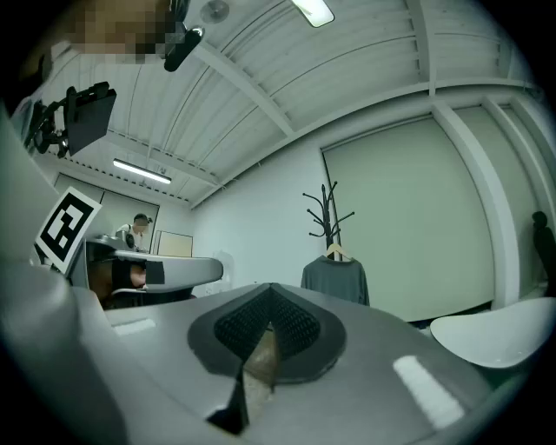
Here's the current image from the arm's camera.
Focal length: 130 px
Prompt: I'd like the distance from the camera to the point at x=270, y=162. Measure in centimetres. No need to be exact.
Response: 189 cm

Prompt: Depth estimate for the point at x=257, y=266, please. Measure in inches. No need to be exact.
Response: 64 in

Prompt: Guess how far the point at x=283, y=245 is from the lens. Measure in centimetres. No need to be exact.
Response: 145 cm

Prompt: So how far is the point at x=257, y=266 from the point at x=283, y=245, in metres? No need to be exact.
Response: 0.49 m

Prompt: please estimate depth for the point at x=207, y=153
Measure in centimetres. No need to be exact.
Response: 187 cm

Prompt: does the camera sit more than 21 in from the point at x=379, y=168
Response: yes

